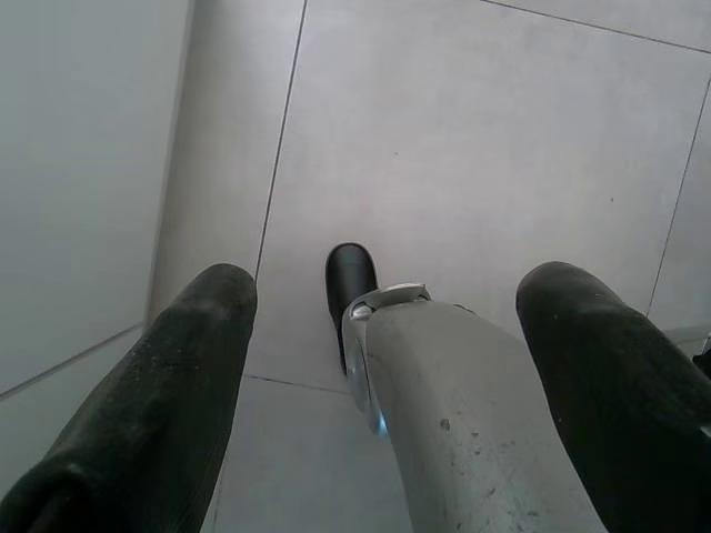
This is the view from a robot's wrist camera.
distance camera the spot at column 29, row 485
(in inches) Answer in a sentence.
From where the picture was taken, the spot at column 29, row 485 is about 2.1 inches away.
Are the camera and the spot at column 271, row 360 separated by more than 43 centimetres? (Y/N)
Y
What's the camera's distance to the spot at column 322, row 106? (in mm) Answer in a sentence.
The camera is separated from the spot at column 322, row 106 by 601 millimetres.
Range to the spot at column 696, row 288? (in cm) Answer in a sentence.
The camera is separated from the spot at column 696, row 288 by 66.6 centimetres.
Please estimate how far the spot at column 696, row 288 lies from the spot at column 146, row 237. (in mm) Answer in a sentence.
A string stretched from the spot at column 696, row 288 to the spot at column 146, row 237 would measure 756 millimetres.
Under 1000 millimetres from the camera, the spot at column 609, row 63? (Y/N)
Y
